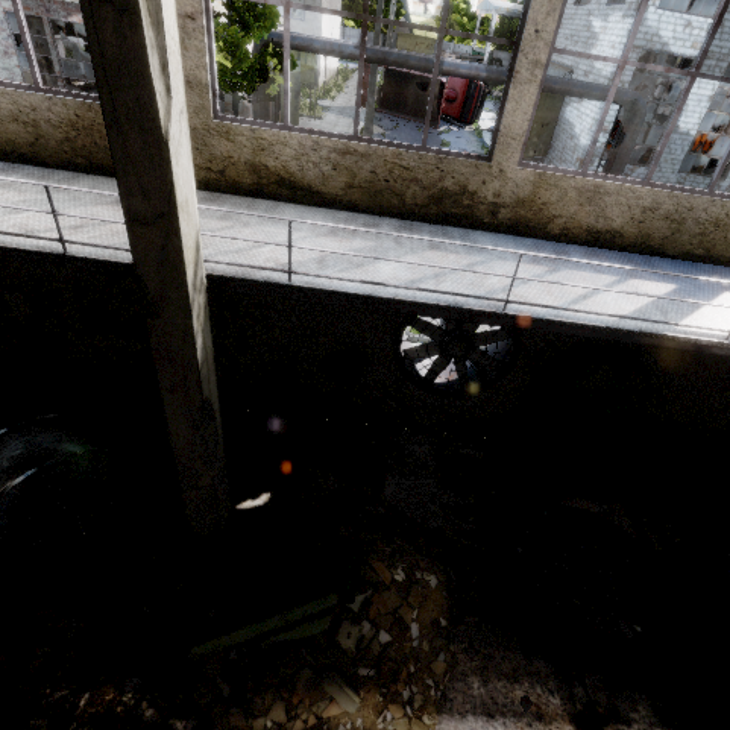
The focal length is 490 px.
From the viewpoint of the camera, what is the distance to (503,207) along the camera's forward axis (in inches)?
279

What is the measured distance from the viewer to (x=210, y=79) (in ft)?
21.5

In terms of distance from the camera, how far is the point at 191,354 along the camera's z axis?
5.12 meters

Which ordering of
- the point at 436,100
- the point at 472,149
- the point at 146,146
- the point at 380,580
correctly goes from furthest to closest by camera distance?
the point at 436,100 → the point at 472,149 → the point at 380,580 → the point at 146,146

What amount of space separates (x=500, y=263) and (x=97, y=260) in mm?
4650

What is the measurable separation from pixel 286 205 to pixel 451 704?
6.94 meters

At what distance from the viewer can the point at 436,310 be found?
541cm

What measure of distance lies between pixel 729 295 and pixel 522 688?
5.87 m

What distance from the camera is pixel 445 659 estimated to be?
5985 millimetres

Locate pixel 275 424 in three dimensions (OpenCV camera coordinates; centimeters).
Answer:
(-156, 106, 854)

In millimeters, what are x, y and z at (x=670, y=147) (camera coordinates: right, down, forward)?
(16769, -11817, 26885)

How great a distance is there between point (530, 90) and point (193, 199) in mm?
4435

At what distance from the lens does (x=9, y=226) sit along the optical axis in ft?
18.3

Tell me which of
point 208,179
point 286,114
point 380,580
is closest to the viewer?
point 380,580

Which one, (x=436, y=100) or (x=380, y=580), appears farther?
(x=436, y=100)

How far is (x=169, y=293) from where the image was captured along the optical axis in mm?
4741

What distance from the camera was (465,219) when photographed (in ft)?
23.7

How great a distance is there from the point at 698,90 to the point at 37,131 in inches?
1195

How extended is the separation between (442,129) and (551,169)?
3535cm

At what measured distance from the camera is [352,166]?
273 inches

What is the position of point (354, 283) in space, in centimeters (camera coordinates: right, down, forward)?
(-11, -88, 543)

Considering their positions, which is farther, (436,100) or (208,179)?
(436,100)
